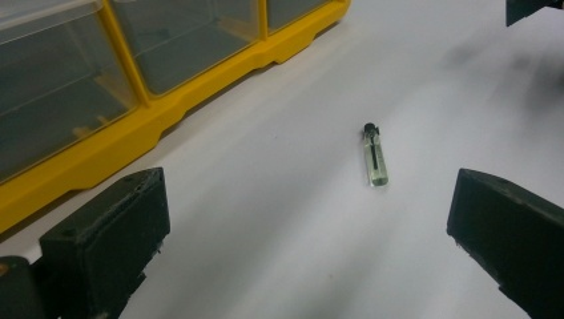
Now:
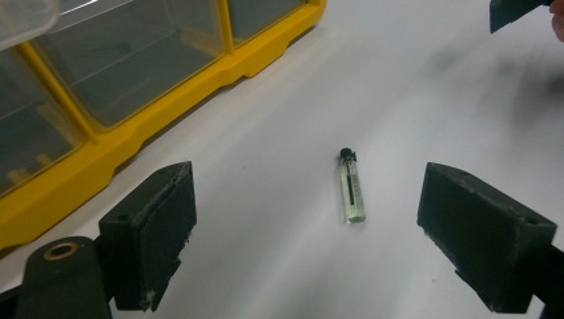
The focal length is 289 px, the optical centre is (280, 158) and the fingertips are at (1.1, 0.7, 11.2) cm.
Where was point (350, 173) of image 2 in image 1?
[374, 143]
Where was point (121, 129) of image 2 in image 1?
[170, 97]
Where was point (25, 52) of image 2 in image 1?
[107, 19]
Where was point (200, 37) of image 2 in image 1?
[236, 25]
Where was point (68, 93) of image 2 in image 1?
[133, 62]
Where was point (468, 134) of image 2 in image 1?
[484, 120]
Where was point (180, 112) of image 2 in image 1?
[218, 88]
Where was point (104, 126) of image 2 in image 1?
[155, 94]
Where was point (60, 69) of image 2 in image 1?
[130, 41]
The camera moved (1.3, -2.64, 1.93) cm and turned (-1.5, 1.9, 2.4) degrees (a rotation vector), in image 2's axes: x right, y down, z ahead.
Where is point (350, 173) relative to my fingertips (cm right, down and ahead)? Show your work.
In image 1: (374, 143)
Lens distortion: small
Without the rotation = (374, 143) rotated by (1.5, -1.9, -2.4) degrees = (363, 132)
Disparity in y = 132 - 173 = -41 px
Pixels from centre = 132 - 158 = -26 px
Depth = (focal length × move down - pixels from centre × move ahead) / disparity = (289 × (-2.64) - (-26) × 1.93) / (-41) = (-762.96 - (-50.18)) / (-41) = -712.78 / (-41) = 17.4 cm
Right of the camera = (x - centre x) × depth / focal length = (350 - 280) × 17.4 / 289 = 4.2 cm
Down from the camera = (y - centre y) × depth / focal length = (173 - 158) × 17.4 / 289 = 0.9 cm
Offset = (right, down, depth) - fingertips = (4.2, 0.9, 17.4) - (1.1, 0.7, 11.2) = (3.1, 0.2, 6.2) cm
Would closing now pinch that exact spot? no
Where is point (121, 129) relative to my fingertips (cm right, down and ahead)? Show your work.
In image 1: (170, 97)
Lens distortion: small
Without the rotation = (170, 97) rotated by (1.5, -1.9, -2.4) degrees = (156, 93)
Disparity in y = 93 - 129 = -36 px
Pixels from centre = 93 - 158 = -65 px
Depth = (focal length × move down - pixels from centre × move ahead) / disparity = (289 × (-2.64) - (-65) × 1.93) / (-36) = (-762.96 - (-125.45)) / (-36) = -637.51 / (-36) = 17.7 cm
Right of the camera = (x - centre x) × depth / focal length = (121 - 280) × 17.7 / 289 = -9.7 cm
Down from the camera = (y - centre y) × depth / focal length = (129 - 158) × 17.7 / 289 = -1.8 cm
Offset = (right, down, depth) - fingertips = (-9.7, -1.8, 17.7) - (1.1, 0.7, 11.2) = (-10.8, -2.5, 6.5) cm
Would closing now pinch that exact spot? no
